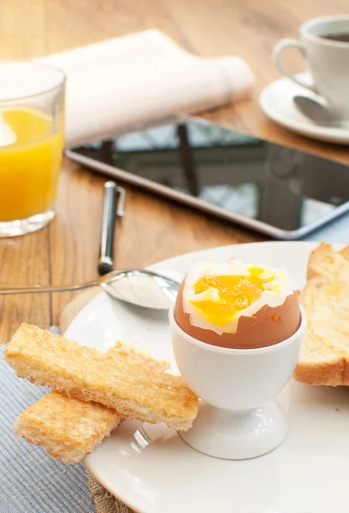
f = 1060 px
**Does the white egg cup located at (236, 393) fit in 95 millimetres of space side to side? Answer yes or no.**
Yes.

**Looking at the stylus pen located at (109, 224), how wide is it? Measure in mm. Roughly is fine. Leave out the unit.**
8

**I want to know how far the soft boiled egg located at (237, 304) is from the golden toast located at (101, 378). Measure in mm. Roughly is fine. Leave out the unit.**
61

**how far apart the stylus pen located at (109, 224) and the white egg cup located at (236, 393)
Measure in mm. Roughly is fine. Leave out the unit.**
228

